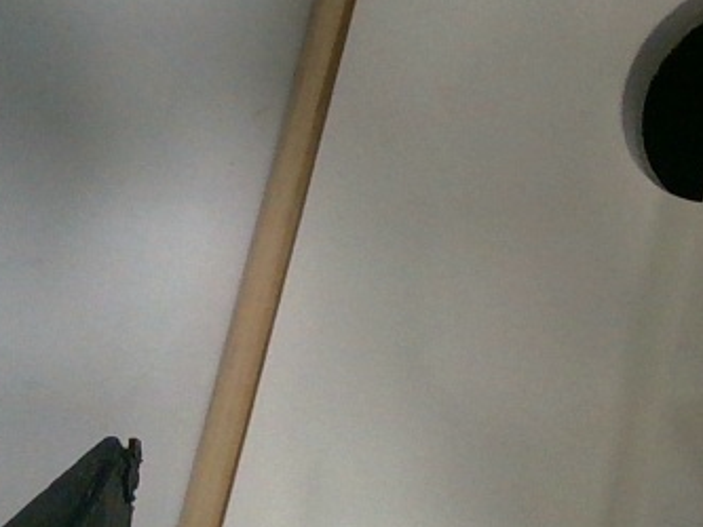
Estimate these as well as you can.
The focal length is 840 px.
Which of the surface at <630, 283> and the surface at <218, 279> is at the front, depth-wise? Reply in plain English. Looking at the surface at <630, 283> and the surface at <218, 279>, what sits nearer the lens is the surface at <630, 283>.
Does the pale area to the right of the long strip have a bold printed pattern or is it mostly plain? It is mostly plain, with only soft, faint shading.
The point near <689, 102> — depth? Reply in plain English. From the lens, the point near <689, 102> is about 14.6 cm away.
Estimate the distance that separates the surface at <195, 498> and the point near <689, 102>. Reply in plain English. Going straight from the surface at <195, 498> to the point near <689, 102> covers 14.6 cm.
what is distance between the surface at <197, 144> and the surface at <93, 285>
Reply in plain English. The distance of the surface at <197, 144> from the surface at <93, 285> is about 4.3 cm.
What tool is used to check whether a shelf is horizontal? A spirit level
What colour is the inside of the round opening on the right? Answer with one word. Black
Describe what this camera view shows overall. A long, narrow strip that looks like wood runs diagonally across pale, plain surfaces. A round dark opening is partly visible at the upper right edge. A dark pointed piece, probably part of the gripper, pokes in at the bottom left.
